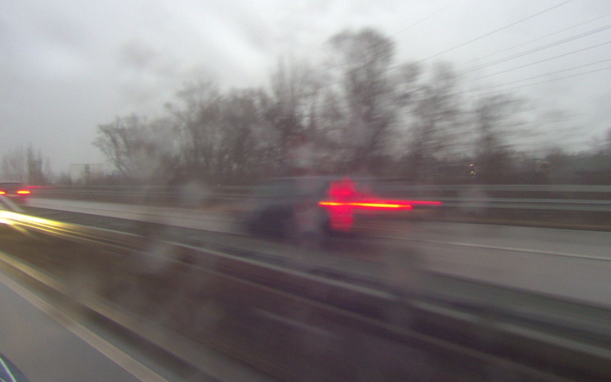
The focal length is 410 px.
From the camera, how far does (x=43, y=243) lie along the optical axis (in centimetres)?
912

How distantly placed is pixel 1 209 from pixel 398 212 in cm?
1127

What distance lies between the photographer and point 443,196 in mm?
6464

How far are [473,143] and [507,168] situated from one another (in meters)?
1.64

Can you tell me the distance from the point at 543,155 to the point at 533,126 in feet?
5.29

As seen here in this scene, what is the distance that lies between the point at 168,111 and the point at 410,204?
48.6m

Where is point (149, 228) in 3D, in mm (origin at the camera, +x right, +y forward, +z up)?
(-4816, 13266, -1104)

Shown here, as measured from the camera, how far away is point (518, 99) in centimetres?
1533

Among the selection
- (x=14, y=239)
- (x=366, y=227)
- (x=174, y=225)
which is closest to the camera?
(x=366, y=227)

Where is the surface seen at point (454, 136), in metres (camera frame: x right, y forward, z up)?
(7.25, 19.37, 2.55)

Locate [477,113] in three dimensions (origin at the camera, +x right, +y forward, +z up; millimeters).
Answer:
(7321, 16795, 3205)

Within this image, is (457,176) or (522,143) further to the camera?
(457,176)

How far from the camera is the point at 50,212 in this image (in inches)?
418

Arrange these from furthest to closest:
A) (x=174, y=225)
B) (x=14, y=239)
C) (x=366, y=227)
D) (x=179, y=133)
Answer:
(x=179, y=133) → (x=174, y=225) → (x=14, y=239) → (x=366, y=227)

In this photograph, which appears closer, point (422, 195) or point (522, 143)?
point (422, 195)

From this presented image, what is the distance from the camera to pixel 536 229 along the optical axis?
1174 cm

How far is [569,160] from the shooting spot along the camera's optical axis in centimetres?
1671

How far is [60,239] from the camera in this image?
951cm

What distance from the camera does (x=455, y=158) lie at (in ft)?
65.2

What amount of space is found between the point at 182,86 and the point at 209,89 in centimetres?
335

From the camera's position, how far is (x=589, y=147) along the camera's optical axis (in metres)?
14.4

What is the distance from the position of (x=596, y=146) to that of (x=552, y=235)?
530cm
